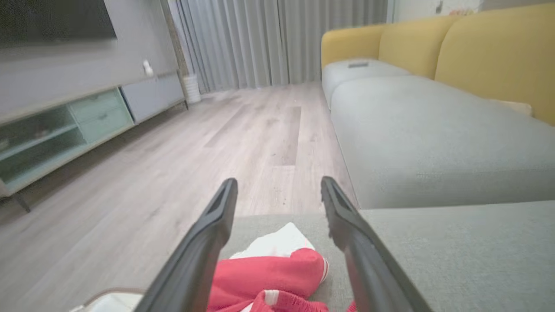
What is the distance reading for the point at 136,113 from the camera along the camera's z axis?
191.0 centimetres

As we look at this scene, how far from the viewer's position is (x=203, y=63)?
3.53 m

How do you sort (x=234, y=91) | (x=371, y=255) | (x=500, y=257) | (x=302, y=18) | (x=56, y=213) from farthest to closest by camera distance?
(x=234, y=91), (x=302, y=18), (x=56, y=213), (x=500, y=257), (x=371, y=255)

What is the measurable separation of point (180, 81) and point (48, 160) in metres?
1.67

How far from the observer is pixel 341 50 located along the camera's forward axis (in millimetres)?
2418

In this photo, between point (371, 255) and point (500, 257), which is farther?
point (500, 257)

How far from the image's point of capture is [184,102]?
274.7 centimetres

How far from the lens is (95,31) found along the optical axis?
1.79m

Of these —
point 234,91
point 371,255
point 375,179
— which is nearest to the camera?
point 371,255

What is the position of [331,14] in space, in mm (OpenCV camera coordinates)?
(766, -2180, 2979)

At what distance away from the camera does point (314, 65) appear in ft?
11.00

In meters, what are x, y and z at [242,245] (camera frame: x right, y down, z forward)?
(-0.056, 0.126, 0.331)

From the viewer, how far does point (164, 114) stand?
106.69 inches

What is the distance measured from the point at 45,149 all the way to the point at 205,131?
3.665 feet

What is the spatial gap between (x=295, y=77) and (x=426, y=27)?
2.28m

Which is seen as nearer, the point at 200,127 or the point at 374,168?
the point at 374,168

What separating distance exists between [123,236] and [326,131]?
4.540 feet

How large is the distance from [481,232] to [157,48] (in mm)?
3467

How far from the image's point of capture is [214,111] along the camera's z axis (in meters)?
2.54

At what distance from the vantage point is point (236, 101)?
9.377 feet

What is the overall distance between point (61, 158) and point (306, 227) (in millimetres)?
1787

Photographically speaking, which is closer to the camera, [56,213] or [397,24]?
[56,213]

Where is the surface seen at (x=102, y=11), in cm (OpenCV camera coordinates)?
(-161.7, -142.8, 183.8)
